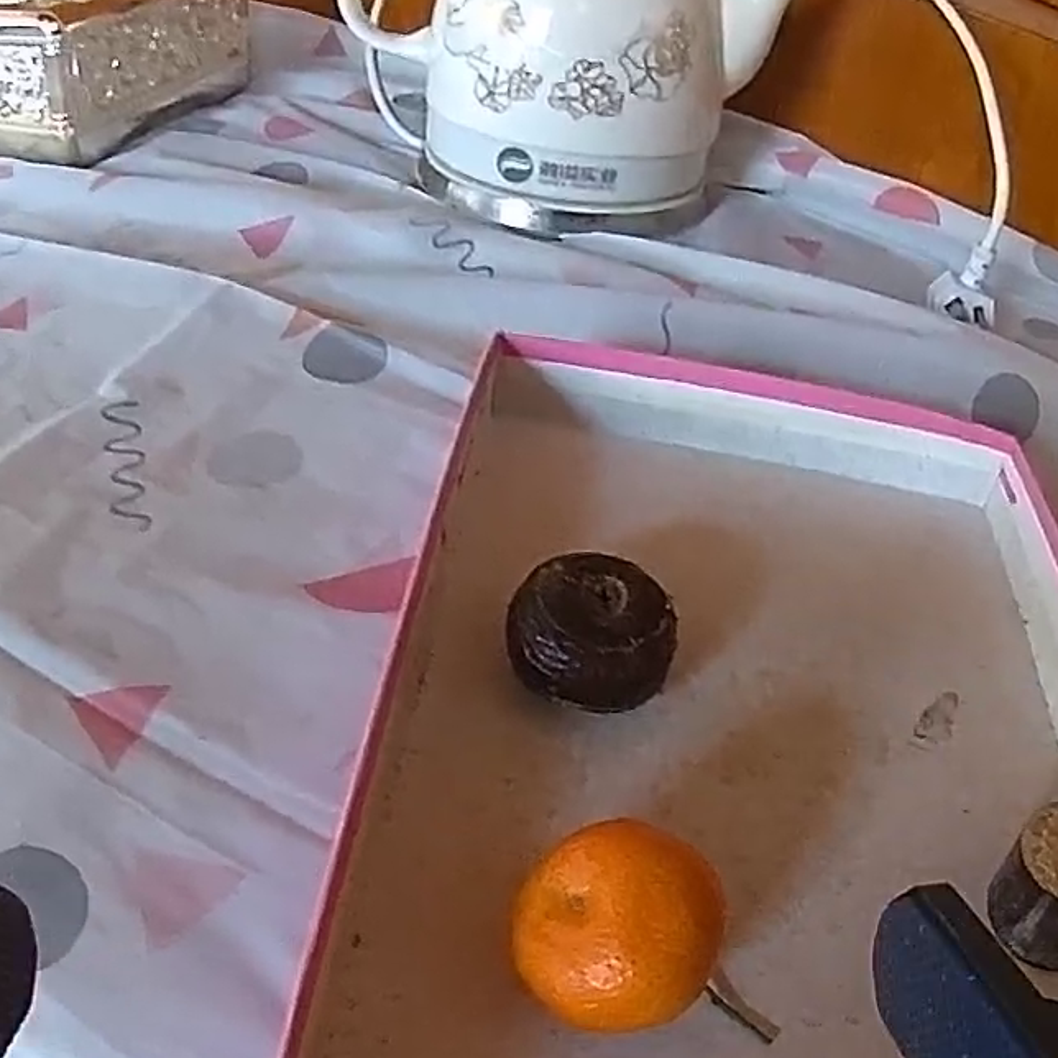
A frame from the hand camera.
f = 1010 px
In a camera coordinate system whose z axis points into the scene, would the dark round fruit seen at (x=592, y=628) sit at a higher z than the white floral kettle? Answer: No.
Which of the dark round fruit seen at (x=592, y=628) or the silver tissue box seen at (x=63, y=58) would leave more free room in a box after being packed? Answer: The dark round fruit.
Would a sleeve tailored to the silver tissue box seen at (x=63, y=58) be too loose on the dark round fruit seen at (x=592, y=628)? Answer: Yes.
